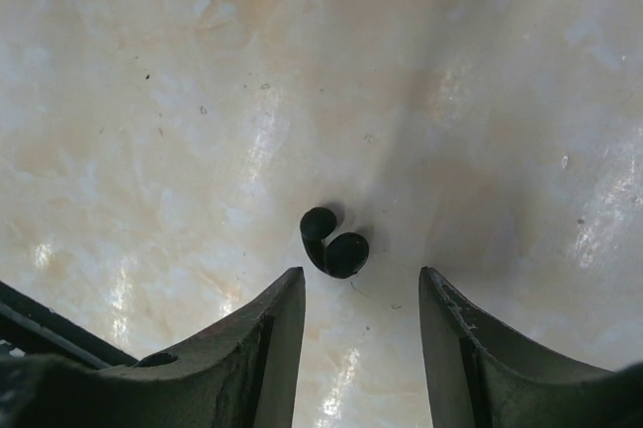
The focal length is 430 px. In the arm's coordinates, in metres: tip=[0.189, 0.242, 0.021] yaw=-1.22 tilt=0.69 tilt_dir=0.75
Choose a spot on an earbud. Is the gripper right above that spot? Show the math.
Earbud: at (337, 259)
Going straight down, the gripper lands at: (371, 268)
Offset right in the image ≈ -0.008 m
Offset up in the image ≈ 0.006 m
Image right, in the arm's axes = (cos(yaw), sin(yaw)) = (cos(-1.22), sin(-1.22)) = (0.344, -0.939)
Image up, in the arm's axes = (-sin(yaw), cos(yaw)) = (0.939, 0.344)
Move = offset right × image right + offset up × image up = -0.008 × (0.344, -0.939) + 0.006 × (0.939, 0.344) = (0.003, 0.010) m
New position = tip + move = (0.189, 0.242) + (0.003, 0.010) = (0.192, 0.252) m
Length of the move = √(0.003² + 0.010²) = 0.010 m
Lined up (within 0.02 m)? 0.010 < 0.02, so yes
